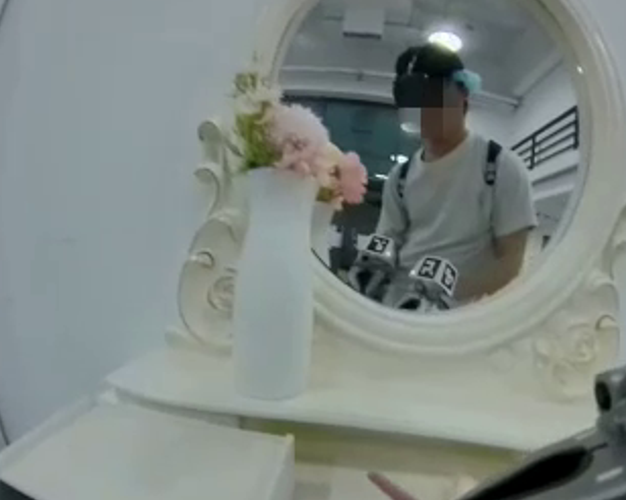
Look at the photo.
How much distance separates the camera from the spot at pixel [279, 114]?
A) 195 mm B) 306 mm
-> B) 306 mm
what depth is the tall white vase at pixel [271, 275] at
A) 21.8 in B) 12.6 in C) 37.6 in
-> B) 12.6 in
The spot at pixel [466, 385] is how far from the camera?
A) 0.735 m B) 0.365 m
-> B) 0.365 m
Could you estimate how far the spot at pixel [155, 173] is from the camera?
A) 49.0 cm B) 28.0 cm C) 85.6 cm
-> A) 49.0 cm
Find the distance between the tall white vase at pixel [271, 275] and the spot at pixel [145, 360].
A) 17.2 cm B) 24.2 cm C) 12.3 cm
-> B) 24.2 cm
